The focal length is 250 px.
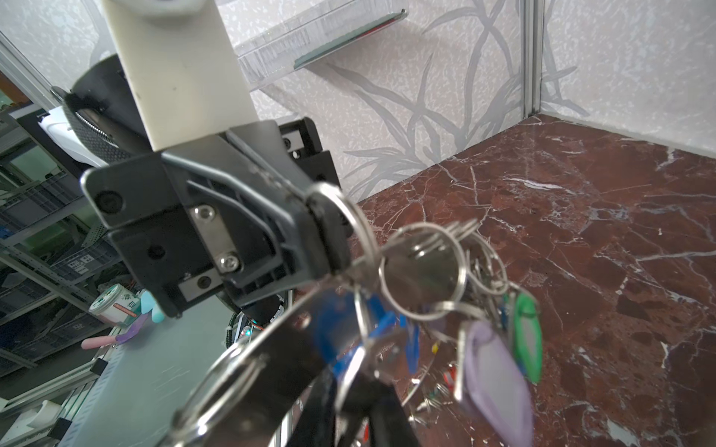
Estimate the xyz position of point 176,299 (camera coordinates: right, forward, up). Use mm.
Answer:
(-79, 115, -32)

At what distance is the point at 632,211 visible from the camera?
1.203 ft

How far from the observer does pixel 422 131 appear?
27.59 inches

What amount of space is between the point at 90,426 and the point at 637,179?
3.477ft

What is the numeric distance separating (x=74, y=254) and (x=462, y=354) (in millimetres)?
2887

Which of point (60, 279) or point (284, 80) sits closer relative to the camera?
point (284, 80)

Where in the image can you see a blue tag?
(333,336)

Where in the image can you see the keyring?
[282,340]

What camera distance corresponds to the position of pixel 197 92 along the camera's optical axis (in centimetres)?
10.9

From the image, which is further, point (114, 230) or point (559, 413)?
point (559, 413)

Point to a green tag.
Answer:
[527, 332]

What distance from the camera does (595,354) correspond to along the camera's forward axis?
0.890 feet

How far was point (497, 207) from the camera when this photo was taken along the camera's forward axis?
475 mm

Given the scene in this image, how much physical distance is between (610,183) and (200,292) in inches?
23.16

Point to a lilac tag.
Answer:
(492, 371)

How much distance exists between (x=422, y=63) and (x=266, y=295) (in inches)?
27.16

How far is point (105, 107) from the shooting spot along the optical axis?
0.15 meters

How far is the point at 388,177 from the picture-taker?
29.72 inches

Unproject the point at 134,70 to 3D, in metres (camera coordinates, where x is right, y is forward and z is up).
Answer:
(-0.081, 0.095, 0.055)

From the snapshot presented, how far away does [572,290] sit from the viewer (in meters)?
0.32

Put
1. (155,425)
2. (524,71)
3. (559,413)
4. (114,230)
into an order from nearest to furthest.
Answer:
(114,230)
(559,413)
(155,425)
(524,71)
